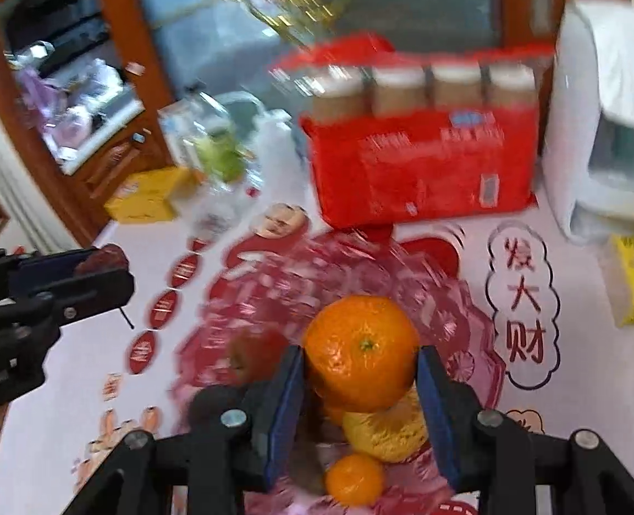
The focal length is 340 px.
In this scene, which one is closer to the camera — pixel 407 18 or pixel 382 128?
pixel 382 128

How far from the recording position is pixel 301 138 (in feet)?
1.688

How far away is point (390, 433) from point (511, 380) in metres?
0.144

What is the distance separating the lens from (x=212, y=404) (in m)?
0.220

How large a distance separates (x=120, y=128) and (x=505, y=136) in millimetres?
1551

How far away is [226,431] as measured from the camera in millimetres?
73

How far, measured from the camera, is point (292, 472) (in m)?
0.216

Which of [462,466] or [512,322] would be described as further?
[512,322]

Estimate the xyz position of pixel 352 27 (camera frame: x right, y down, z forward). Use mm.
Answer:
(41, -341, 411)

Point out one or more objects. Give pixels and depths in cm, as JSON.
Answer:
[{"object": "pink scalloped plate", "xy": [430, 294], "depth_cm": 28.4}]

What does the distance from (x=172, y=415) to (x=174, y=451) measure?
0.301 m

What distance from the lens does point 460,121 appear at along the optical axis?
31.0 centimetres

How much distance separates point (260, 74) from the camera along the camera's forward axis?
517mm

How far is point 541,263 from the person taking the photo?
329mm

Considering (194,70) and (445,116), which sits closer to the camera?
(445,116)

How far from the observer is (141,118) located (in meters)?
1.383

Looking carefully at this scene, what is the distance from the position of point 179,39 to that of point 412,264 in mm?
572

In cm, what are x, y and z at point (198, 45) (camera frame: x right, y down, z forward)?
(-22.8, -38.0, 49.5)
